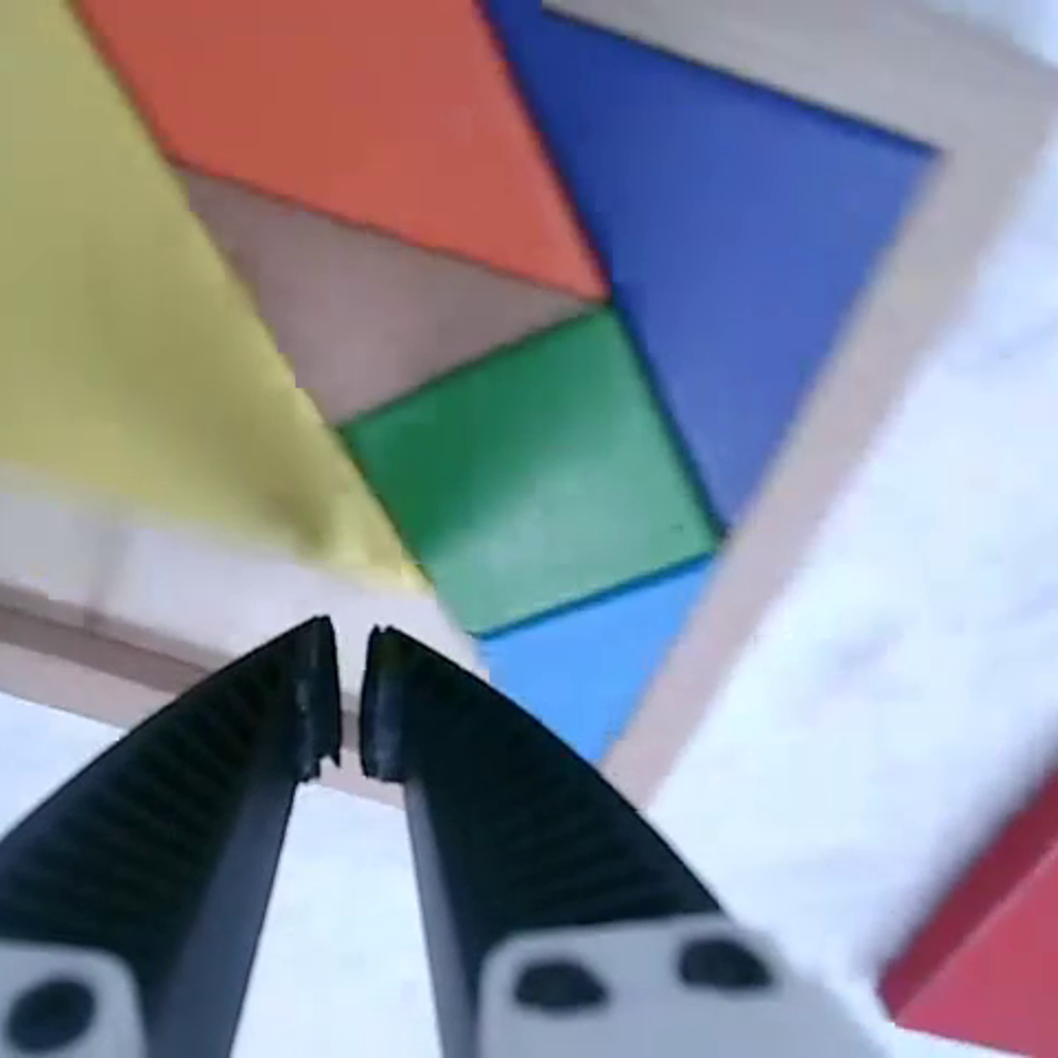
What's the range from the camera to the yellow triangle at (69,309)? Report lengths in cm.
about 13.0 cm
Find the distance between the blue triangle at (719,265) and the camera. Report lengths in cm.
about 11.9 cm
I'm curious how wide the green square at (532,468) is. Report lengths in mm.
about 39 mm
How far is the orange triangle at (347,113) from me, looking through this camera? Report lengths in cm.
about 11.4 cm
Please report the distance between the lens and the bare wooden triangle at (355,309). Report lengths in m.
about 0.126 m
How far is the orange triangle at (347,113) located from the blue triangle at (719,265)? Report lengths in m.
about 0.047 m
